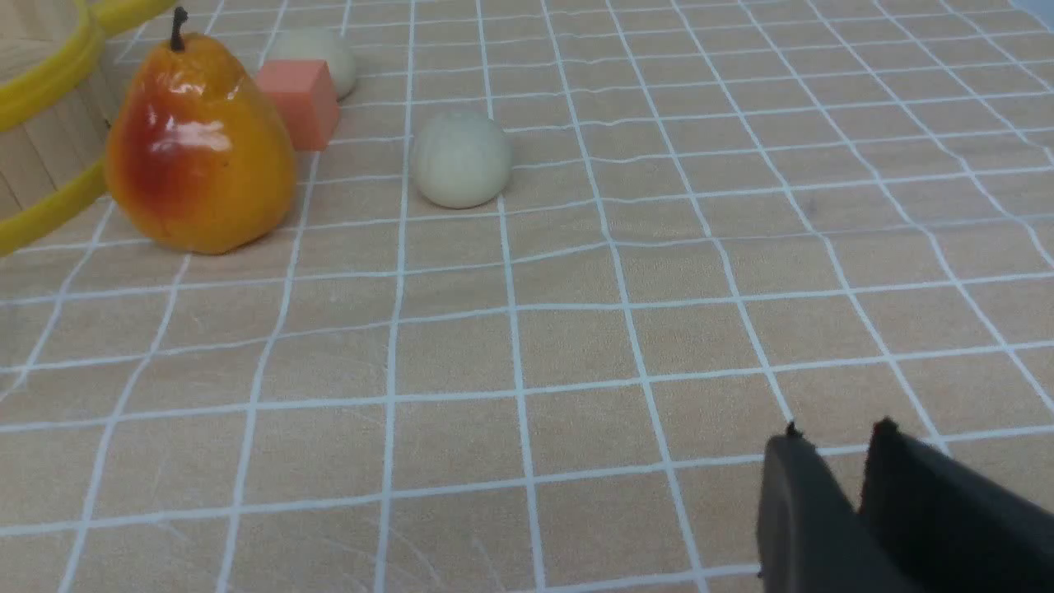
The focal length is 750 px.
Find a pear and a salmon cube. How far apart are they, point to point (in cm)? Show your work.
Pear: at (198, 147), depth ≈ 31.0 cm
Salmon cube: at (299, 101), depth ≈ 39.2 cm
Gap across the image ≈ 4.5 cm
Depth gap = 39.2 - 31.0 = 8.2 cm
Total distance = √(gap across the image² + depth gap²) = √(4.5² + 8.2²) = 9.4 cm
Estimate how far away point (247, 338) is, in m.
0.308
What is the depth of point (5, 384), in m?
0.293
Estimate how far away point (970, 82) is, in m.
0.446
